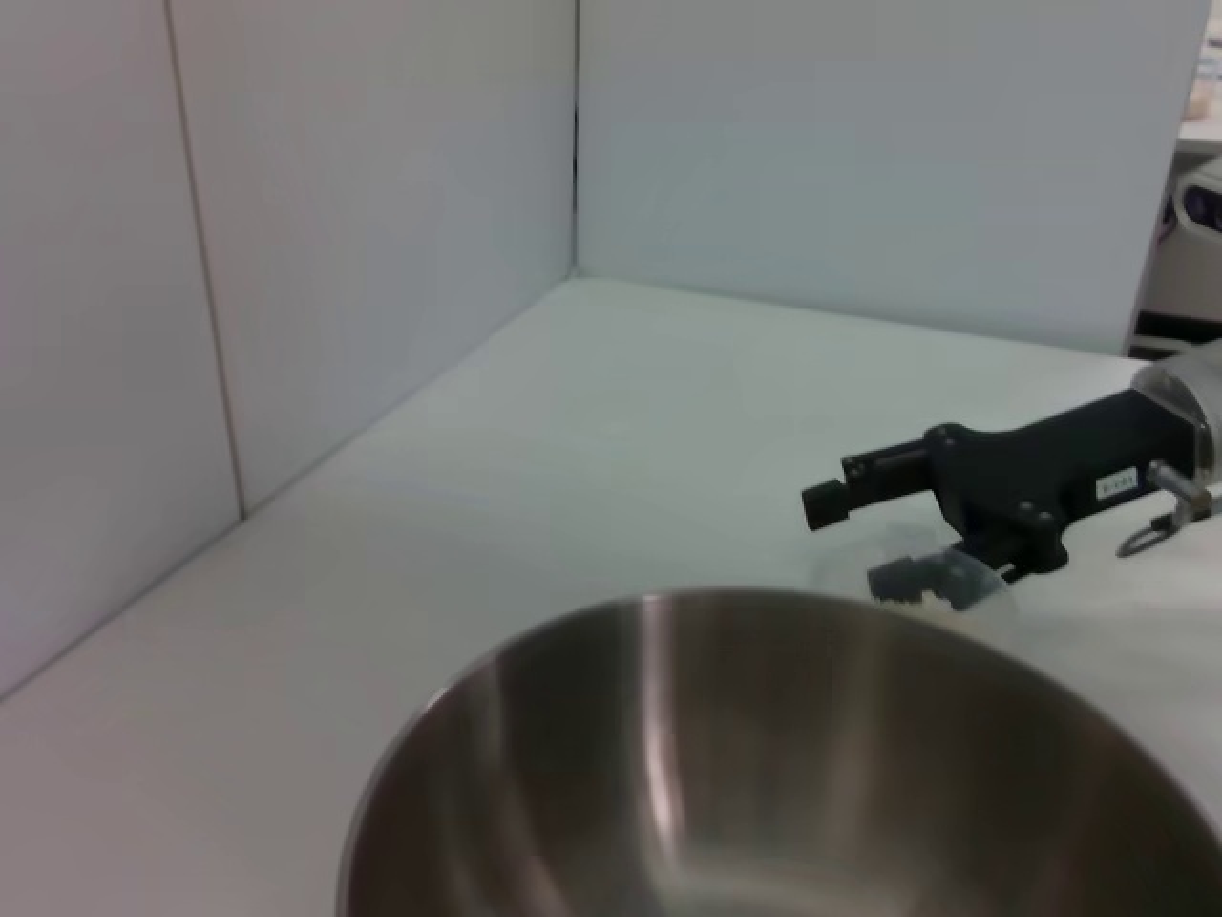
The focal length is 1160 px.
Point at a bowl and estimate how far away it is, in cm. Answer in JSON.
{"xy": [764, 767], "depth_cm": 40.7}
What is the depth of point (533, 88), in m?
0.773
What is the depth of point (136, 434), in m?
0.501
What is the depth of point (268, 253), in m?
0.555
